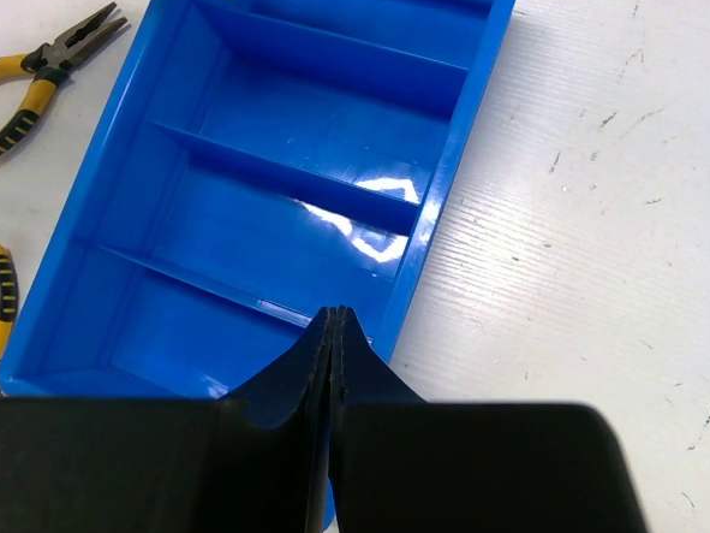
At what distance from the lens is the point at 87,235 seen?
0.871ft

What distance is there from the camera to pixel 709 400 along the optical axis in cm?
27.4

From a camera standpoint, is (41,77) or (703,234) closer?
(703,234)

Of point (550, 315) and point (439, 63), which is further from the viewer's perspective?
point (550, 315)

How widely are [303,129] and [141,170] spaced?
0.362 feet

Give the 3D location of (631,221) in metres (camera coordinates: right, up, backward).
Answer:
(0.174, 0.028, -0.293)

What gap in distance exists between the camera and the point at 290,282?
31.7 centimetres

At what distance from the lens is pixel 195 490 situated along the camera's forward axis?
3.1 cm

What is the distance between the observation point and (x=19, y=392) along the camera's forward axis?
0.835ft

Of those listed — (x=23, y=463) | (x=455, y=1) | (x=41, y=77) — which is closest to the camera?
(x=23, y=463)

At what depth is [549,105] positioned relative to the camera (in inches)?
12.20

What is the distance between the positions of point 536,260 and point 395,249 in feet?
0.295

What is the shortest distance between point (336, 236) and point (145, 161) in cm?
12.9

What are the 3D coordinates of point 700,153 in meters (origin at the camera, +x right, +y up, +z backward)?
(0.218, 0.071, -0.292)

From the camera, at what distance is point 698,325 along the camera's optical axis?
28.0 cm

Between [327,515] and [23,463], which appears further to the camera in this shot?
[327,515]

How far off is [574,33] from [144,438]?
0.366 metres

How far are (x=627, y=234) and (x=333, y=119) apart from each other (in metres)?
0.206

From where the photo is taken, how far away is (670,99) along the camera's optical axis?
299 mm

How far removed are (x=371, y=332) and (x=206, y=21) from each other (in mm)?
229

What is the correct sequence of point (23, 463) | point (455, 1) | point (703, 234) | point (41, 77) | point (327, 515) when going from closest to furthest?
point (23, 463)
point (327, 515)
point (703, 234)
point (455, 1)
point (41, 77)

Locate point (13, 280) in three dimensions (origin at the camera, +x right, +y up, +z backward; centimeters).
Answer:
(-25.7, -1.1, -35.1)

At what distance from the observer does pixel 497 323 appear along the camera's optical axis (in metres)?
0.297
